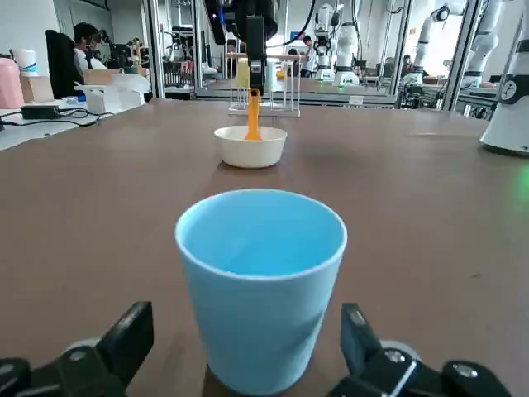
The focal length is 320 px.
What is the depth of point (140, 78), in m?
1.186
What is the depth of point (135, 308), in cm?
13.4
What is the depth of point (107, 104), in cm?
100.9
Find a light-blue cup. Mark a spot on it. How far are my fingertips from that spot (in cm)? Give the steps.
Where the fingertips would meet: pixel (248, 307), depth ≈ 15.6 cm
Light-blue cup: pixel (260, 282), depth ≈ 11.4 cm
Forward = object depth - fingertip depth = 11.4 - 15.6 = -4.2 cm
Right of the fingertips ≈ 0.6 cm
Down from the fingertips ≈ -2.2 cm
Distance = √(forward² + right² + down²) = √((-4.2)² + 0.6² + (-2.2)²) = 4.8 cm
